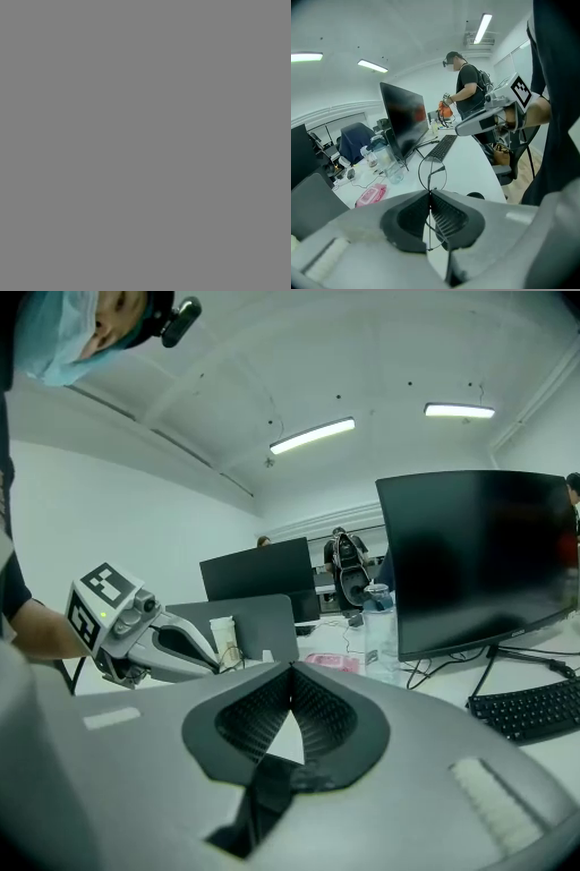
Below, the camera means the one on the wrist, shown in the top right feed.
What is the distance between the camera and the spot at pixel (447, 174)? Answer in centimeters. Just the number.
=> 41.2
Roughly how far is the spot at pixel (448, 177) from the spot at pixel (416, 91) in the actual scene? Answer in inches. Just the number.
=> 137.2
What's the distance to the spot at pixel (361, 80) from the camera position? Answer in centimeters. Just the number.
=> 223.2
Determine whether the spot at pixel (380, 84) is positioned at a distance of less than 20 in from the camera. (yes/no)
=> yes
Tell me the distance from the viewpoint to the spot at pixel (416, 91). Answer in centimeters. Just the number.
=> 296.4
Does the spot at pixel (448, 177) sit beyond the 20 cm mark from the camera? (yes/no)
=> yes
